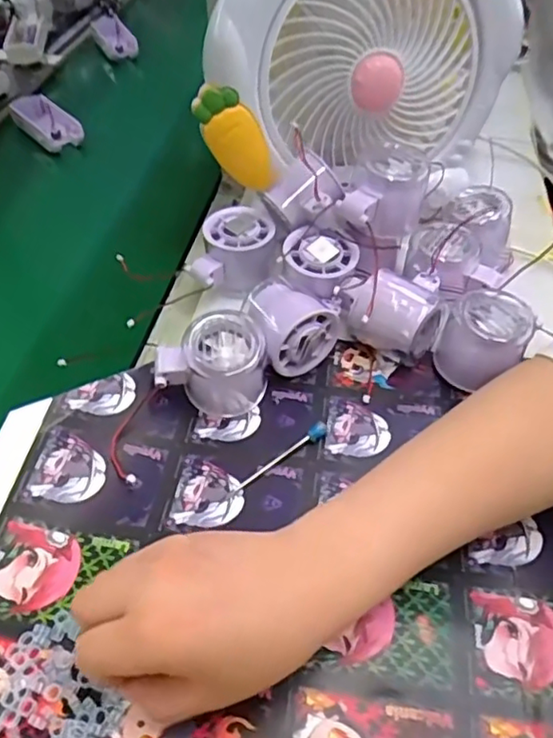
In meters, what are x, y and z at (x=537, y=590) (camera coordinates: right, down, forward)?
(0.149, 0.126, 0.353)

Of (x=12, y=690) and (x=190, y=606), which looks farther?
(x=12, y=690)

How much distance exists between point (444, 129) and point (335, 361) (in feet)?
0.780

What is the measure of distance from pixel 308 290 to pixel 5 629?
0.963ft

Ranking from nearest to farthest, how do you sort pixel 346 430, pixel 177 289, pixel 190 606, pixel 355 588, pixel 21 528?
pixel 190 606
pixel 355 588
pixel 21 528
pixel 346 430
pixel 177 289

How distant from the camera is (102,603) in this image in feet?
0.943

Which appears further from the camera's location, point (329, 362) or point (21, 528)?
point (329, 362)

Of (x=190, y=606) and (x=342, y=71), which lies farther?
(x=342, y=71)

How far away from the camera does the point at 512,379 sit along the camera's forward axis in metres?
0.361

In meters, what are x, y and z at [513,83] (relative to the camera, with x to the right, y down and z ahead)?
(0.316, -0.380, 0.822)

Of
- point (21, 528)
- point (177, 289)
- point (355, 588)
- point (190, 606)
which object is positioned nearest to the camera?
point (190, 606)

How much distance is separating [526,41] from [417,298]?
2.138 feet

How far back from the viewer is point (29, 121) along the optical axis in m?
0.711

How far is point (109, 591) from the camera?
11.32 inches

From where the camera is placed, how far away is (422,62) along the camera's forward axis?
1.656ft

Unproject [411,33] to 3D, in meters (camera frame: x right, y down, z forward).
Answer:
(0.113, -0.280, 0.515)

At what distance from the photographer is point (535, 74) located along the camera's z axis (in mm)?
837

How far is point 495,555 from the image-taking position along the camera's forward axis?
1.209ft

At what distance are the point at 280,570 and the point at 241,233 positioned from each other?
0.959 ft

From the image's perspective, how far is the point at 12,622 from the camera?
341mm

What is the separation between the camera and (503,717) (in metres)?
0.312

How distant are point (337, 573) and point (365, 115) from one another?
382 mm

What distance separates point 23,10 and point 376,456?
818mm
